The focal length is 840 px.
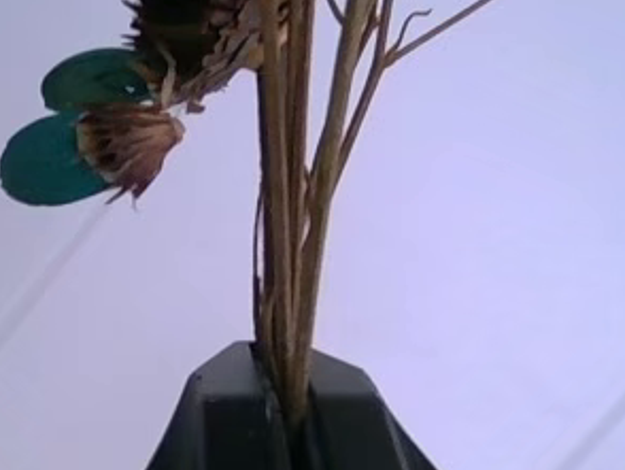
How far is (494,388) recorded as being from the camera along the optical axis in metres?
0.63

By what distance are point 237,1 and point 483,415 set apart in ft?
1.88

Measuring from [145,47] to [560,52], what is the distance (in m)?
0.52

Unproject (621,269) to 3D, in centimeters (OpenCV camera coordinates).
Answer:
(21.8, 2.6, 63.5)

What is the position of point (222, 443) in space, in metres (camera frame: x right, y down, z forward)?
(-0.008, 0.018, 0.072)

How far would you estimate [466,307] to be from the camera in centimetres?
61.0

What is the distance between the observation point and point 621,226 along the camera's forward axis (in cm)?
62.8

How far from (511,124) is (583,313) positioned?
0.15 m

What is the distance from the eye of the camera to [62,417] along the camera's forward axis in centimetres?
54.9

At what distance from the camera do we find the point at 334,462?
0.07 m

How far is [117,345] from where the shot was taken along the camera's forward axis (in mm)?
553

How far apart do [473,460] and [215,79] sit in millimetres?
576

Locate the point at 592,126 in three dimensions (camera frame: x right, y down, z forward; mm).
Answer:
(185, -71, 604)

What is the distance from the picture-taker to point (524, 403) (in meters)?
0.64

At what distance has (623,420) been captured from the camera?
659mm

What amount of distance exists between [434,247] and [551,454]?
192 mm

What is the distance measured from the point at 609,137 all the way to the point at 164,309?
324 millimetres

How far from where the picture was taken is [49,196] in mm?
108
